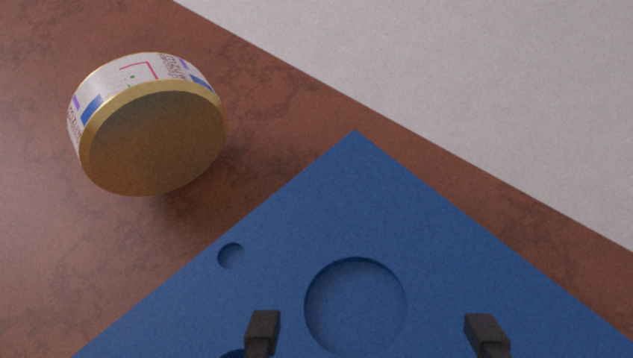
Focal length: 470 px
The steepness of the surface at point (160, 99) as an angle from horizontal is 90°.
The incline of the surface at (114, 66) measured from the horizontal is 1°.
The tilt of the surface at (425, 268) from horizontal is 0°.
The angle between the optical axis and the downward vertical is 34°.
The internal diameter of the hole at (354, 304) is 4 centimetres.
